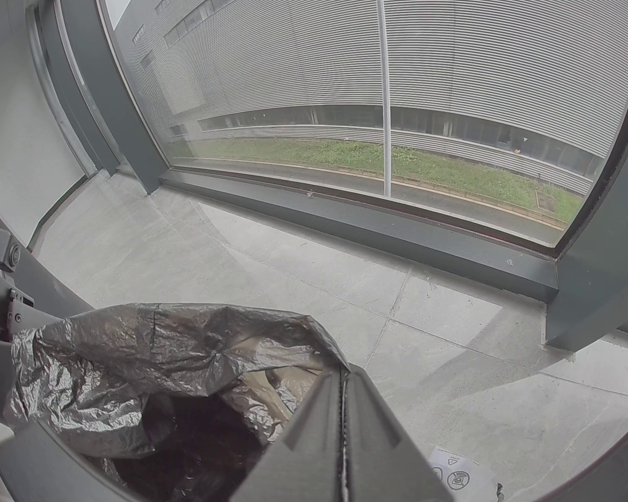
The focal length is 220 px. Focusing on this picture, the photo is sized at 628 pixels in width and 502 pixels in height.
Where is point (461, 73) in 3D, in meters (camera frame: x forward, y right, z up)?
(0.234, 0.219, 0.277)

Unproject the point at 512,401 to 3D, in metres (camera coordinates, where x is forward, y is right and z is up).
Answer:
(0.189, 0.264, -0.208)

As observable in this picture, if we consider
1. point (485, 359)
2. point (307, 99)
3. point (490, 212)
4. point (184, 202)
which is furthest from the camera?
point (184, 202)

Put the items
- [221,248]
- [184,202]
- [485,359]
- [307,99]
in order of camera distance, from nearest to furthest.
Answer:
1. [485,359]
2. [307,99]
3. [221,248]
4. [184,202]

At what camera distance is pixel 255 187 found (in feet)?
1.861

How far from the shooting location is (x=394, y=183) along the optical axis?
0.400 metres

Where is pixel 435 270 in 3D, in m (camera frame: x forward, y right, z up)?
(0.353, 0.214, -0.036)

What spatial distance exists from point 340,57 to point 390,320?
44.1cm

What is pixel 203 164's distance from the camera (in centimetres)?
73.4

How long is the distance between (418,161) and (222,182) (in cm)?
55.1

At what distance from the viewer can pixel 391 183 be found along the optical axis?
0.404 metres

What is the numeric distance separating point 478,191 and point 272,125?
47.4 centimetres

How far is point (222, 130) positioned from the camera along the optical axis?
0.547m

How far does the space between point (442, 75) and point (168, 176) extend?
3.370ft

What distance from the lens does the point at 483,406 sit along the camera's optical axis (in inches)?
7.95

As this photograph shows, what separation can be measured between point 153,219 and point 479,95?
98.4 cm

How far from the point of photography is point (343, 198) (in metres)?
0.458

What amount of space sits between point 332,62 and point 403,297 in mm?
422

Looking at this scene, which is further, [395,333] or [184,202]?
[184,202]

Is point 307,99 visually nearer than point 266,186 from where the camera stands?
Yes

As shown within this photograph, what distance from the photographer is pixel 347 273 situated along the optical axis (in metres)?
0.395

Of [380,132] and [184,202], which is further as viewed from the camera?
[184,202]

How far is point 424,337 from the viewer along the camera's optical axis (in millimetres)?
289
